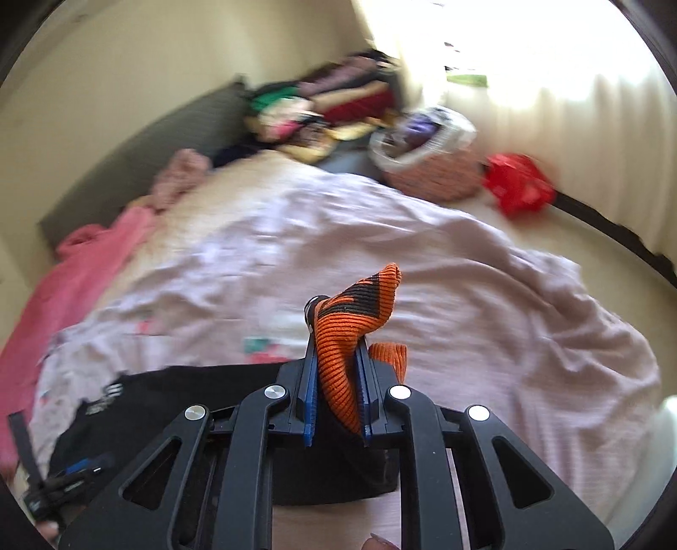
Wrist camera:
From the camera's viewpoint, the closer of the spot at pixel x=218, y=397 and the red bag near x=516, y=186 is the spot at pixel x=218, y=397.
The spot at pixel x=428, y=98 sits 114.9cm from the camera.
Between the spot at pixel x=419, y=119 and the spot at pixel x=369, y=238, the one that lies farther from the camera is the spot at pixel x=419, y=119.
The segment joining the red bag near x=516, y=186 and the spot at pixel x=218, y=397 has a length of 126.1cm.
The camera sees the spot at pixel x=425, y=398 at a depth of 6.9cm.
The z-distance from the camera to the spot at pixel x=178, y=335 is 31.7cm.
